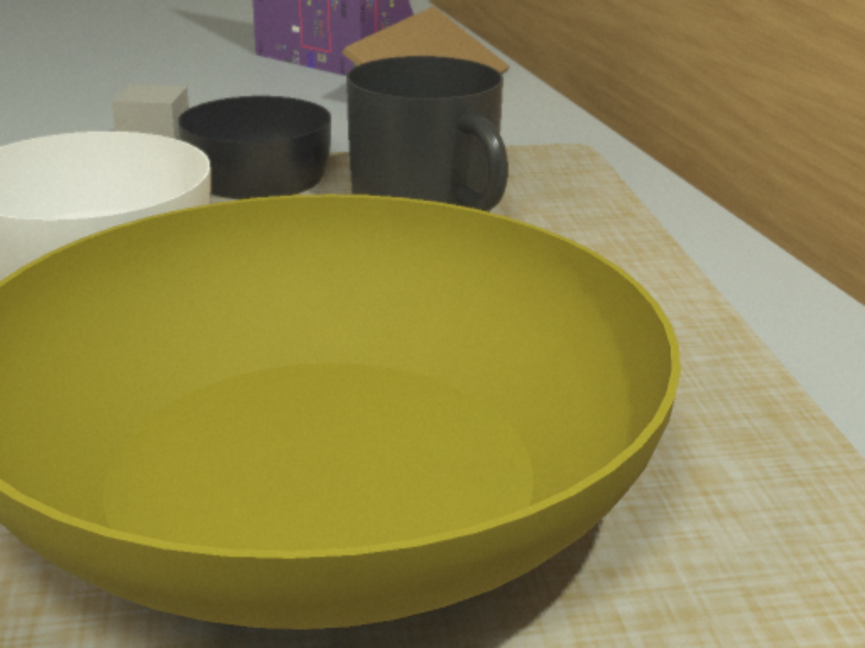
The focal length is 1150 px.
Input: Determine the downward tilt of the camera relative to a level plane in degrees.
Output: 28
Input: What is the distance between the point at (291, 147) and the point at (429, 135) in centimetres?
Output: 8.8
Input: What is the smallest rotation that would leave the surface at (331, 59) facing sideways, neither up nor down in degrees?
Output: 0
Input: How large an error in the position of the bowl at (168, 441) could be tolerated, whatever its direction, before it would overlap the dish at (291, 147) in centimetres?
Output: 14.9
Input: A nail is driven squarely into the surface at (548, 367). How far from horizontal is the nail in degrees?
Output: 47
